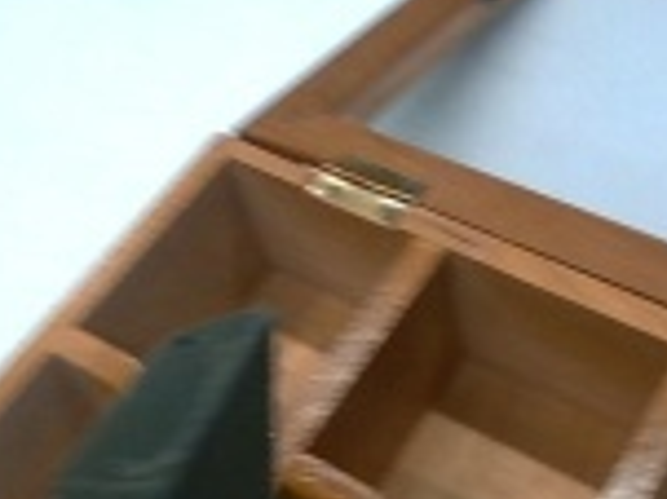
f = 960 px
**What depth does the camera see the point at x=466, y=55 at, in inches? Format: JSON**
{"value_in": 12.6}

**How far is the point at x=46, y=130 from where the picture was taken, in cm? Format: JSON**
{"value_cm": 33.6}

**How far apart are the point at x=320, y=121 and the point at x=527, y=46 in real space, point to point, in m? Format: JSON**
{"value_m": 0.096}

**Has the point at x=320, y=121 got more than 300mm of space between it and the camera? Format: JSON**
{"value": false}

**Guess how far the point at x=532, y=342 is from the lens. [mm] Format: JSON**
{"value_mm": 221}

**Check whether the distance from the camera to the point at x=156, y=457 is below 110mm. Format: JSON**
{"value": true}

